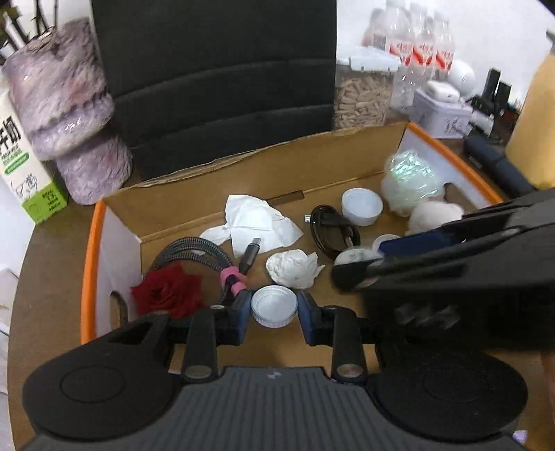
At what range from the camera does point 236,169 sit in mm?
225

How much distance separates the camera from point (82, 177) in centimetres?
25.9

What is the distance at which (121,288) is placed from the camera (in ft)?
0.57

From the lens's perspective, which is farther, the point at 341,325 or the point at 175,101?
the point at 175,101

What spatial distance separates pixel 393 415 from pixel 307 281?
0.16 meters

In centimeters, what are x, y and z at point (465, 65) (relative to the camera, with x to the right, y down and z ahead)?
(39.2, -34.3, 33.8)

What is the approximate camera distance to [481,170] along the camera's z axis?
1.001ft

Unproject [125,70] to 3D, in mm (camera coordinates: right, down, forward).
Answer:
(-152, -164, 192)

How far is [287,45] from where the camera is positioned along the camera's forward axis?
0.738 feet

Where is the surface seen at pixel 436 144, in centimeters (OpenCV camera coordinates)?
(16.7, -9.1, 21.9)

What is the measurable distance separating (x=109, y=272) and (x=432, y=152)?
0.32 m

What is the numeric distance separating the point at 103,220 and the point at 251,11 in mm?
240

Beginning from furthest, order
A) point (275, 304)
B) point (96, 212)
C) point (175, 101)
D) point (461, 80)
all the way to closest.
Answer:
point (461, 80) → point (175, 101) → point (96, 212) → point (275, 304)

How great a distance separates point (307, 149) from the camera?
0.23 metres

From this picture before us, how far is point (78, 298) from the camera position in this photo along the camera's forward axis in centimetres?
20.6

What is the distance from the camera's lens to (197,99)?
0.25 meters

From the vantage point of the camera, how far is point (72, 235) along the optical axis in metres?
0.26

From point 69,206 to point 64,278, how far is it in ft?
0.45

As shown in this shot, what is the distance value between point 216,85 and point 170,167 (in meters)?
0.11

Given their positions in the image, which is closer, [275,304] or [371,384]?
[371,384]

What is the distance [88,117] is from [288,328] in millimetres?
296

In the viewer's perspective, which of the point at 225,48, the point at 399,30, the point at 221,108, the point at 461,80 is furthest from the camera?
the point at 461,80
